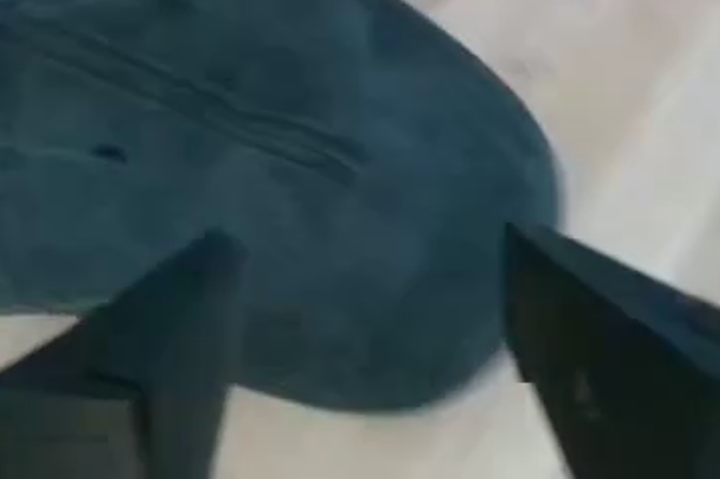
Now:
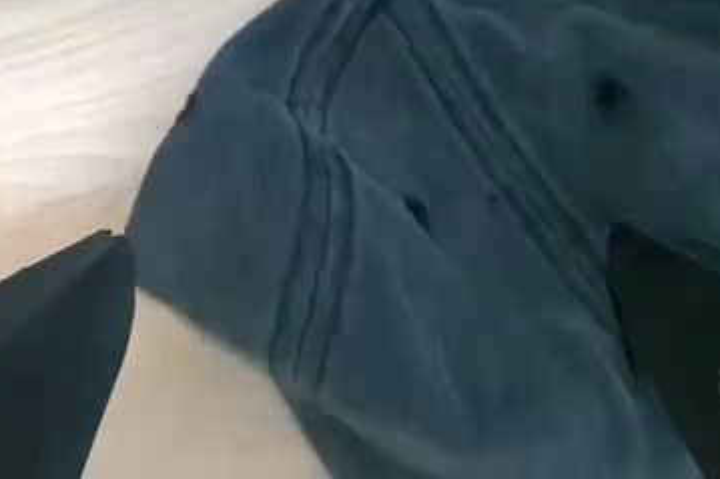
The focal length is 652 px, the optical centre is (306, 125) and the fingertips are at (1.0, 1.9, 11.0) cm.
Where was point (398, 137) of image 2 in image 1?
[78, 112]
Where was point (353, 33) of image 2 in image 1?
out of view
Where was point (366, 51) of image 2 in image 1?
[7, 64]
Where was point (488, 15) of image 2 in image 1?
out of view
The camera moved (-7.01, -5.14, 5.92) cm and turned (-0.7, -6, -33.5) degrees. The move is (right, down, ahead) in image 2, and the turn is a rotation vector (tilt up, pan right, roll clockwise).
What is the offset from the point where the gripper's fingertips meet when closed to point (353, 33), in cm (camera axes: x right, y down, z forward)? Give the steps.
Same point in image 1: out of view, so can't triangulate
Depth ~ 17.3 cm
Right of the camera = (x - centre x) * depth / focal length = (353 - 306) * 17.3 / 652 = 1.2 cm
Down from the camera = (y - centre y) * depth / focal length = (33 - 125) * 17.3 / 652 = -2.4 cm
From the fingertips = (right, down, depth) - fingertips = (1.2, -2.4, 17.3) - (1.0, 1.9, 11.0) = (0.2, -4.3, 6.3) cm
If I closed now, would that point be between the fingertips? no
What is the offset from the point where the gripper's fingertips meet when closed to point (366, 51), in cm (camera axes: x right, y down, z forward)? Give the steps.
Same point in image 1: (7, 64)
Lens distortion: small
Corrected for the turn = (7, 64) rotated by (0.7, 6, 33.5) degrees = (163, -72)
Shift in x = 163 - 366 = -203 px
Pixels from centre = 163 - 306 = -143 px
Depth = (focal length * move right - pixels from centre * move ahead) / shift = (652 * (-7.01) - (-143) * 5.92) / (-203) = (-4570.52 - (-846.56)) / (-203) = -3723.96 / (-203) = 18.3 cm
Right of the camera = (x - centre x) * depth / focal length = (366 - 306) * 18.3 / 652 = 1.7 cm
Down from the camera = (y - centre y) * depth / focal length = (51 - 125) * 18.3 / 652 = -2.1 cm
From the fingertips = (right, down, depth) - fingertips = (1.7, -2.1, 18.3) - (1.0, 1.9, 11.0) = (0.7, -4.0, 7.3) cm
If I closed now, would that point be between the fingertips? no
